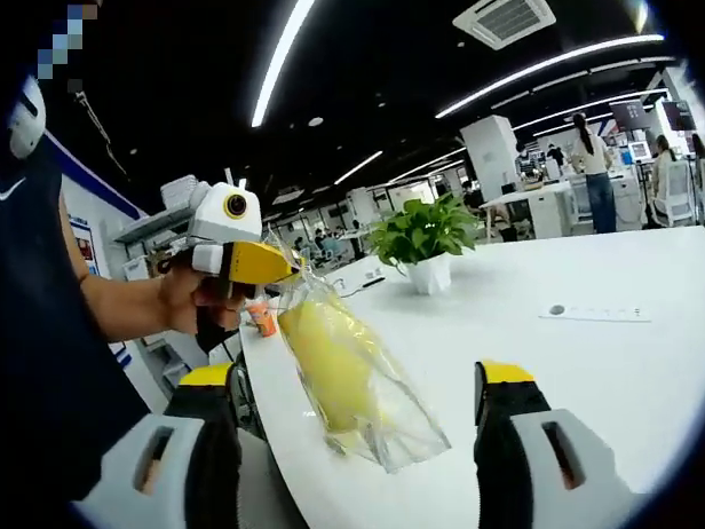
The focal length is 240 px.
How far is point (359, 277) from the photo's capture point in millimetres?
1381

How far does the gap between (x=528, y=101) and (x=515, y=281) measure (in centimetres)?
591.4

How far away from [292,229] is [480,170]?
4.791 meters

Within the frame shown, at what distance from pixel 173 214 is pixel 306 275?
2458 millimetres

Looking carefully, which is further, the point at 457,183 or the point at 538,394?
the point at 457,183

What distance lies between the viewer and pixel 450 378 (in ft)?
1.235

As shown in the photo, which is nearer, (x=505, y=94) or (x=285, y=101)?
(x=285, y=101)

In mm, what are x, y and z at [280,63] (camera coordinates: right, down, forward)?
(-648, -1783, 1522)

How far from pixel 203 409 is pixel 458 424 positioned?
1.132ft

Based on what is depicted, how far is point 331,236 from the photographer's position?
5898mm

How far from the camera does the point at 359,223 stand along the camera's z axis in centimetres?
593.4

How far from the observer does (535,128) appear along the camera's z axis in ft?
13.865

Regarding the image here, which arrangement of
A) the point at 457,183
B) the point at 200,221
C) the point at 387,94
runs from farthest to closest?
the point at 457,183 > the point at 387,94 > the point at 200,221

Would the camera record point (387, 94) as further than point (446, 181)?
No

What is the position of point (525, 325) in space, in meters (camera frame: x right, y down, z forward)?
(0.369, 0.133, 0.406)

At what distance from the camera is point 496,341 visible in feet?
1.348

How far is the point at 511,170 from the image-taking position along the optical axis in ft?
13.280

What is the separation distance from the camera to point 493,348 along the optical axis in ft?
1.301

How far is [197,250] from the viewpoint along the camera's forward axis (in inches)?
6.31

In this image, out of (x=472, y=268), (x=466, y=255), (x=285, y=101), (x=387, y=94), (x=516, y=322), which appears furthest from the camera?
(x=387, y=94)

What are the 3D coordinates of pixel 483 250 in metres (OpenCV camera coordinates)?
(0.615, -0.065, 1.016)

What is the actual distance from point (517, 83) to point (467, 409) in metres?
5.030
